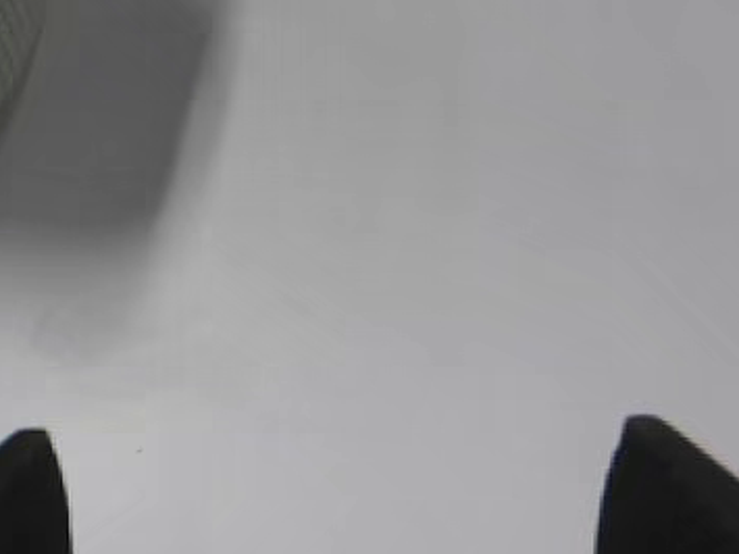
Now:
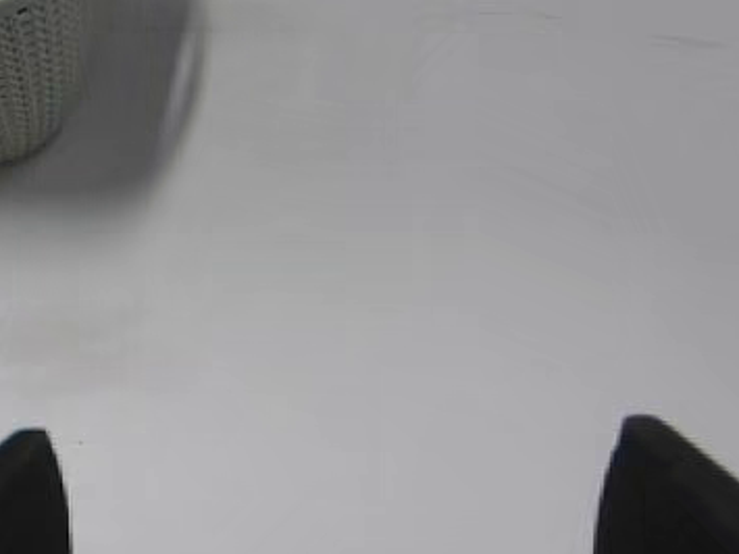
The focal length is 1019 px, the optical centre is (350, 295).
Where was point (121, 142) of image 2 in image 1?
[156, 133]
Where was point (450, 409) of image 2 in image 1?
[492, 418]
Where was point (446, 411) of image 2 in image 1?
[488, 420]
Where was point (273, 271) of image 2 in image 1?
[314, 274]
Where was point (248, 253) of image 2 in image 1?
[288, 254]
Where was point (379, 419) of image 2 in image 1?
[422, 430]
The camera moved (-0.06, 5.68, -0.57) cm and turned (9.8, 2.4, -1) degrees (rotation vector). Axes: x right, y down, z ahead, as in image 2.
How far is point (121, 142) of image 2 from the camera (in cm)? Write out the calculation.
In image 1: (156, 133)
Lens distortion: small
Without the rotation = (156, 133) rotated by (-9.8, -2.4, 1) degrees = (115, 304)
Parallax in y = 304 − 142 = 162 px
Pixels from centre = 304 − 295 = 9 px
Depth = (focal length × move down − pixels from centre × move ahead) / parallax = (1019 × 5.68 − 9 × (-0.57)) / 162 = (5787.92 − (-5.13)) / 162 = 5793.05 / 162 = 35.8 cm
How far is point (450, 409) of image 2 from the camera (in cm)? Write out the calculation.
In image 1: (492, 418)
Lens distortion: small
Without the rotation = (492, 418) rotated by (-9.8, -2.4, 1) degrees = (449, 602)
Parallax in y = 602 − 409 = 193 px
Pixels from centre = 602 − 295 = 307 px
Depth = (focal length × move down − pixels from centre × move ahead) / parallax = (1019 × 5.68 − 307 × (-0.57)) / 193 = (5787.92 − (-174.99)) / 193 = 5962.91 / 193 = 30.9 cm
